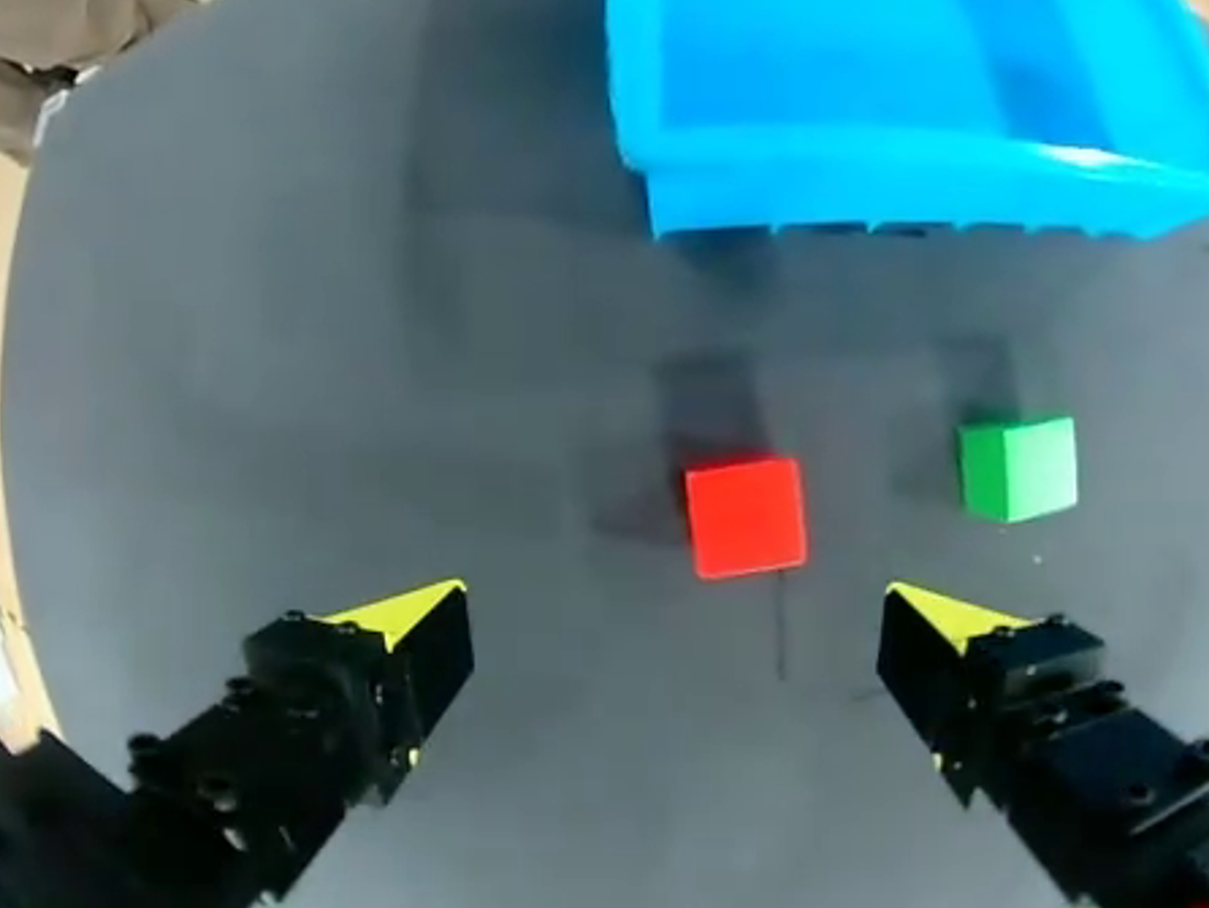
I'd like to know the width of the red cube at pixel (746, 516). Measure in centimeters.
3.1 centimeters
Say the depth of the blue box. Measure in centimeters.
13.6 centimeters
Work out how far the green cube at pixel (1017, 467) is from the camera's viewpoint. Measure in centimeters.
14.7 centimeters
Determine the distance from the red cube at pixel (746, 516) to the blue box at pixel (917, 185). Measure in centimeters.
10.0 centimeters
